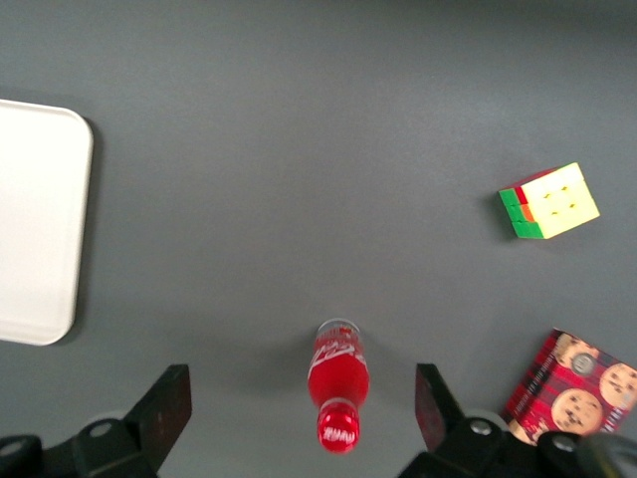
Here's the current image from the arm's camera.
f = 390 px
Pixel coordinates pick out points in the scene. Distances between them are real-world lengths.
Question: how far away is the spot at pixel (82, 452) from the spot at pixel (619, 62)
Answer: 54.9 cm

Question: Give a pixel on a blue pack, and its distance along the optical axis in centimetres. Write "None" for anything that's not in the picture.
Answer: None

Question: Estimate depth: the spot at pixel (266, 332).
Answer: 43.4 cm

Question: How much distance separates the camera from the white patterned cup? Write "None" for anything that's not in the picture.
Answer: None

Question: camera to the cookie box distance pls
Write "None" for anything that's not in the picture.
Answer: 38.5 cm

